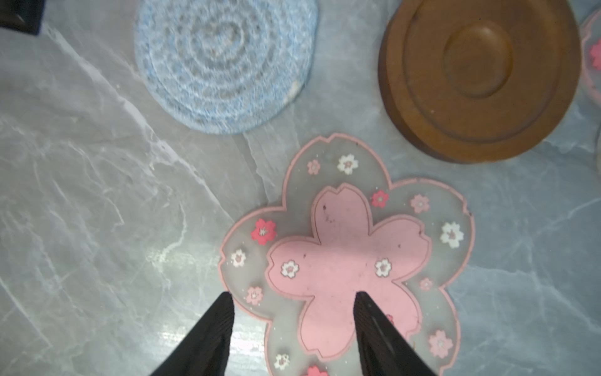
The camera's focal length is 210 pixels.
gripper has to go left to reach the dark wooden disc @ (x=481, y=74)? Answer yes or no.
no
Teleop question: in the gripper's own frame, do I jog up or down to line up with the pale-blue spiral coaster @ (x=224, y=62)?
up
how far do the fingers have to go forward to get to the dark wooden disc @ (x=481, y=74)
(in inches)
about 2.9in
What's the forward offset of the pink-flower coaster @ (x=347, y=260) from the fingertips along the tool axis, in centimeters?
about 3.6cm
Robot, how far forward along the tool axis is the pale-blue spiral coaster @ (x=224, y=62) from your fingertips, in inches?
about 3.0in
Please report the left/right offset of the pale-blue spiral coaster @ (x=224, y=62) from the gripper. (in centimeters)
left 4.2cm
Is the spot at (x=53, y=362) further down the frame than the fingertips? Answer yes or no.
yes
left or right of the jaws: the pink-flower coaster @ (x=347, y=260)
right
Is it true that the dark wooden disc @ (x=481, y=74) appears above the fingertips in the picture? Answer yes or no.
yes
